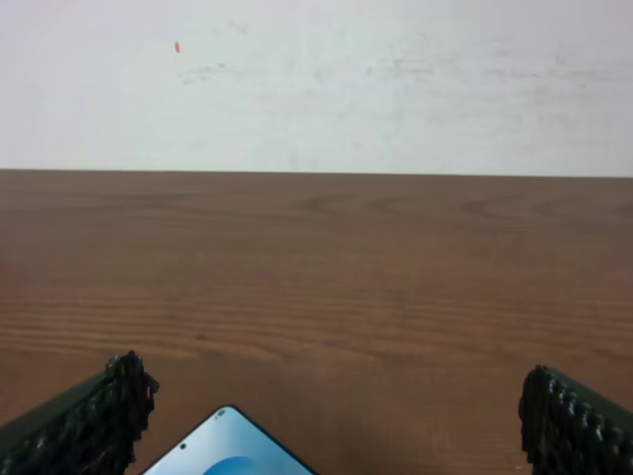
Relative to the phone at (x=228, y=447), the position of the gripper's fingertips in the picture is higher.
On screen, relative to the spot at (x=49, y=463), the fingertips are higher.
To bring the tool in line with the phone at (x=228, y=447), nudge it left.
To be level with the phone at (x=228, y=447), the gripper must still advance 9.9 cm.
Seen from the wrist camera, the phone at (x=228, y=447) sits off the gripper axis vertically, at 14.9 cm down.
